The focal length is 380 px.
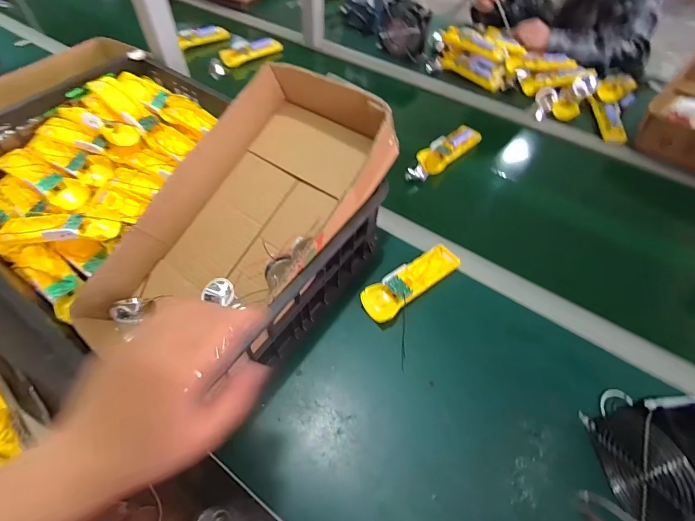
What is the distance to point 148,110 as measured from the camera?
60.5 centimetres

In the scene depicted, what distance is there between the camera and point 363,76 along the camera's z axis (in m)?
1.134

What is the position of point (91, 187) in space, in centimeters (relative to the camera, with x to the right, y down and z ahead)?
(-40.0, -11.5, 56.7)

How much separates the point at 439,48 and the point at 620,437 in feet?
3.047

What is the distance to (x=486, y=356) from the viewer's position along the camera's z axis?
50.5 centimetres

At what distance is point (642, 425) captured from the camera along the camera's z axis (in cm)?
38.6

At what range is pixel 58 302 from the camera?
468mm

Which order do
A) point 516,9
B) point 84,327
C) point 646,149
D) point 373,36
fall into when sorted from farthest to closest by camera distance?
point 516,9
point 373,36
point 646,149
point 84,327

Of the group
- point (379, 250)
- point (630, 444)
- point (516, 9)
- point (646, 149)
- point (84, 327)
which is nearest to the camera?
point (630, 444)

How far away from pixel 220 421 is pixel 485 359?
366 millimetres

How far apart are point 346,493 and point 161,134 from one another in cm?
58.0

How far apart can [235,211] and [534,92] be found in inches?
29.16

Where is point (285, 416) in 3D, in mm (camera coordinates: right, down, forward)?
(-76, 188, 468)

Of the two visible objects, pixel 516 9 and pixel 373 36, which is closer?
pixel 373 36

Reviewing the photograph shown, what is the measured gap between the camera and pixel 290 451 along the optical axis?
0.450 metres

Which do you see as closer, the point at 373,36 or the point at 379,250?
the point at 379,250

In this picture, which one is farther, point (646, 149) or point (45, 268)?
point (646, 149)

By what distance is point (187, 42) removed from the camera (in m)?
0.931

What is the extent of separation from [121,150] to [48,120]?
142 mm

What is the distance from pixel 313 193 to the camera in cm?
51.6

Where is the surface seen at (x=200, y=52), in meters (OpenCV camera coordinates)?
(-0.401, -0.566, 0.974)

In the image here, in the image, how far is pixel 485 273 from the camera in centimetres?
59.8

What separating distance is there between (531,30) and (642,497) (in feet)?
3.369
